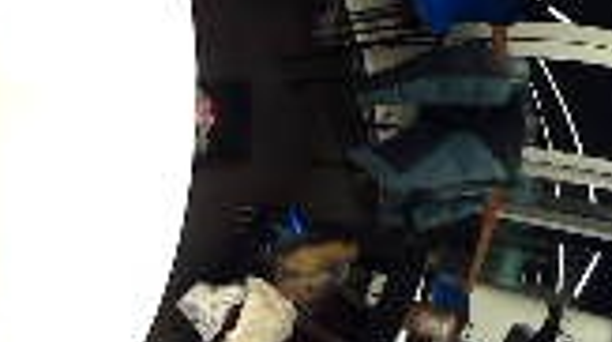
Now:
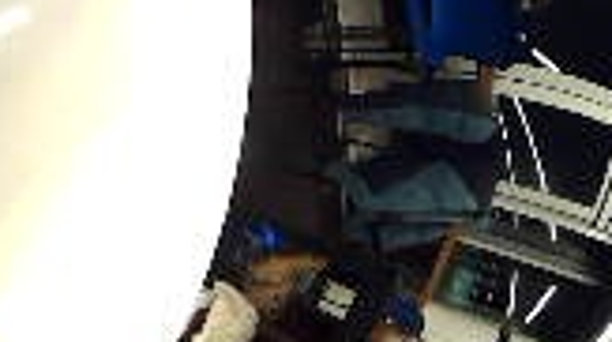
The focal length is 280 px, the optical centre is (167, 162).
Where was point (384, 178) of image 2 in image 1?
[410, 155]
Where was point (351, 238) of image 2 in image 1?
[386, 224]
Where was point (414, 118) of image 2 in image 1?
[429, 90]
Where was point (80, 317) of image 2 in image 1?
[64, 259]
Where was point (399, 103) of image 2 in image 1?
[411, 76]
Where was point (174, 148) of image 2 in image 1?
[128, 117]
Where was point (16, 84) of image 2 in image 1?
[3, 80]
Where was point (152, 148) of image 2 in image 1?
[108, 118]
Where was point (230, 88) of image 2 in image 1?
[175, 66]
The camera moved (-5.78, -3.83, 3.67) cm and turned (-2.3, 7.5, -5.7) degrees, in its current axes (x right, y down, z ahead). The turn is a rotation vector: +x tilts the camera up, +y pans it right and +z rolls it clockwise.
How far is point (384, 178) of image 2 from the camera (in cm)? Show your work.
In image 1: (410, 155)
Lens distortion: too large to triangulate
Depth ≈ 89.7 cm
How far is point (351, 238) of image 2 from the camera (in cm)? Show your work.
In image 1: (386, 224)
Lens distortion: too large to triangulate
Depth ≈ 122.8 cm
